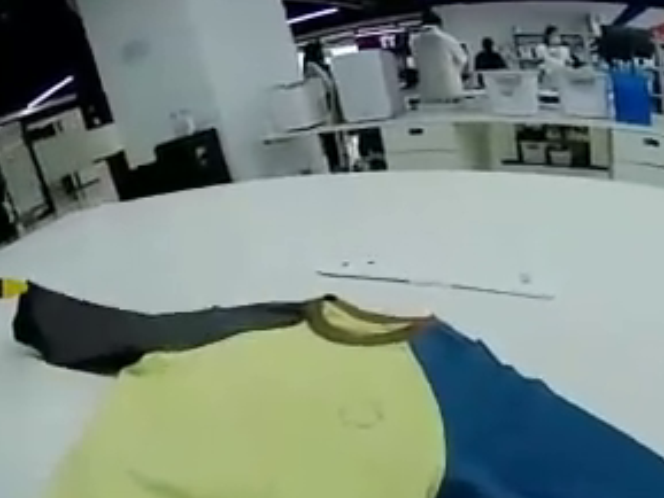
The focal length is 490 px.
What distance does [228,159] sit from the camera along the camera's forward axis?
9.420 feet

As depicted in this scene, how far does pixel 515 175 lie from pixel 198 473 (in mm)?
880

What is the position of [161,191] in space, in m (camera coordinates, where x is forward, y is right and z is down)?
(2.869, -1.022, -0.387)

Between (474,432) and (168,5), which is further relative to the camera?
(168,5)

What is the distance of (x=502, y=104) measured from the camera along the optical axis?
87.88 inches

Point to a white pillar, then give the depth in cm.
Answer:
[189,40], 276.7 cm

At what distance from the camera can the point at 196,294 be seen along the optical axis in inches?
24.16

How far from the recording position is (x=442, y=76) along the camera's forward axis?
2770 millimetres

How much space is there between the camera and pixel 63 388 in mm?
444

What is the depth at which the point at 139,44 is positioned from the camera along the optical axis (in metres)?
2.927

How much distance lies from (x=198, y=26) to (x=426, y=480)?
302.8 centimetres

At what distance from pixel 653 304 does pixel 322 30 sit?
20.620 ft

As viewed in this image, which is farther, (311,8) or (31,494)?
(311,8)

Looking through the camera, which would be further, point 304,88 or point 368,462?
point 304,88

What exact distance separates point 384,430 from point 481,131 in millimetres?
2660

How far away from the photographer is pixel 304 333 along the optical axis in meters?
0.458

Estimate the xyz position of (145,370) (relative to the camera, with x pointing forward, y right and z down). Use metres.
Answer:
(0.427, -0.177, 0.113)

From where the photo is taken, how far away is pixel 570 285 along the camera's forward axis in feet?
1.609
